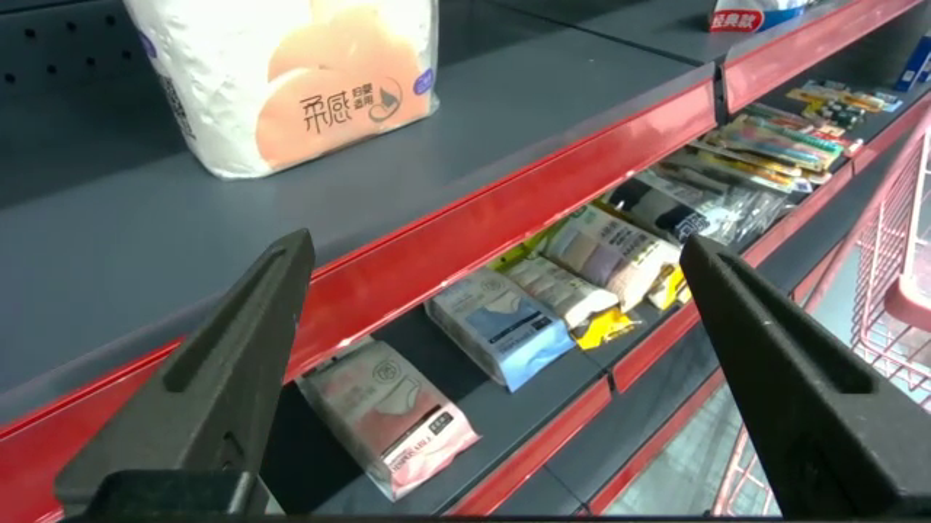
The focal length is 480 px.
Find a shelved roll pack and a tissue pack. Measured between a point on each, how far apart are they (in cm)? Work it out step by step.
Shelved roll pack: at (296, 77), depth ≈ 25.1 cm
Tissue pack: at (499, 324), depth ≈ 68.3 cm
Gap in the image plane ≈ 23.0 cm
Depth gap = 68.3 − 25.1 = 43.2 cm
Distance = √(gap in the image plane² + depth gap²) = √(23.0² + 43.2²) = 48.9 cm
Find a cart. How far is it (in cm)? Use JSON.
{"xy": [888, 238], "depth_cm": 64.2}
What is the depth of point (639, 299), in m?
0.74
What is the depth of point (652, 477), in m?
1.06
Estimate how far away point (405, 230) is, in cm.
24.5
